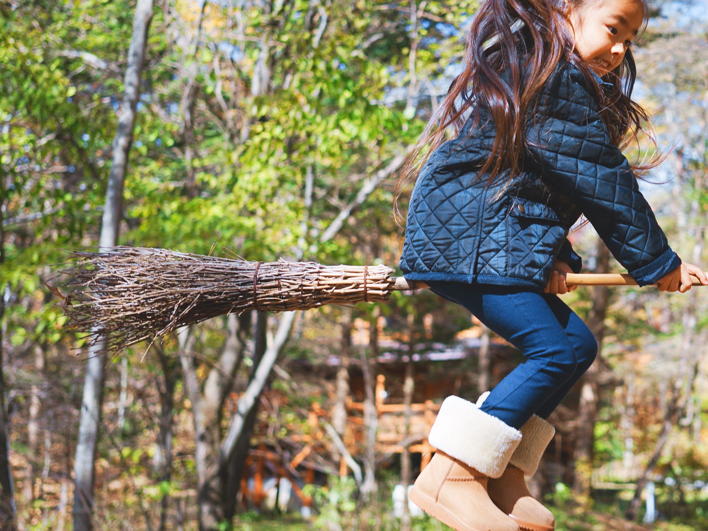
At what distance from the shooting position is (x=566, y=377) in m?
3.43

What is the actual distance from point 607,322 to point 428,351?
3.47 m

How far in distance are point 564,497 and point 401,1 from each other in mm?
10183

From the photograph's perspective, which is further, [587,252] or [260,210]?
[587,252]

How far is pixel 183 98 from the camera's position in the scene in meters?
13.1

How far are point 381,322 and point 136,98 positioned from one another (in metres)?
9.64

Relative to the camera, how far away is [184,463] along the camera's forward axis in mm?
16718

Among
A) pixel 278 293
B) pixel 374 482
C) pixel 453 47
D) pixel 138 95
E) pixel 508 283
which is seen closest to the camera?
pixel 508 283

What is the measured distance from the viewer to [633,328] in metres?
21.1

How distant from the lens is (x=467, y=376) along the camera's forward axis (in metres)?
21.7

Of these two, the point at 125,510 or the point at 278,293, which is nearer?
the point at 278,293

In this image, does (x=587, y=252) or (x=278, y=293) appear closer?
(x=278, y=293)

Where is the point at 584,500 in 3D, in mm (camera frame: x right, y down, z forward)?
(4151, 4238, 20102)

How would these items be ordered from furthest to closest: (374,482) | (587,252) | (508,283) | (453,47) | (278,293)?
1. (587,252)
2. (374,482)
3. (453,47)
4. (278,293)
5. (508,283)

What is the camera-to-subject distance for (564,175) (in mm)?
3334

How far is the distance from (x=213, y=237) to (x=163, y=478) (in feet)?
13.8

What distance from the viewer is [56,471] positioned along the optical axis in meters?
21.3

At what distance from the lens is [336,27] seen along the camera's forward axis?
10760mm

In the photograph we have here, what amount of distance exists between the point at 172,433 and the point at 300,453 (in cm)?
654

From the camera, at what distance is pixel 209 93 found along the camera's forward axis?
12.8 meters

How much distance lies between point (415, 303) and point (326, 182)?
406 cm

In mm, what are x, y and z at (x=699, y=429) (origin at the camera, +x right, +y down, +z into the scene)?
(9432, 4523, 30092)

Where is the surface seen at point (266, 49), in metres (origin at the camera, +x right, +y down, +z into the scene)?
(-0.83, -2.08, 10.86)
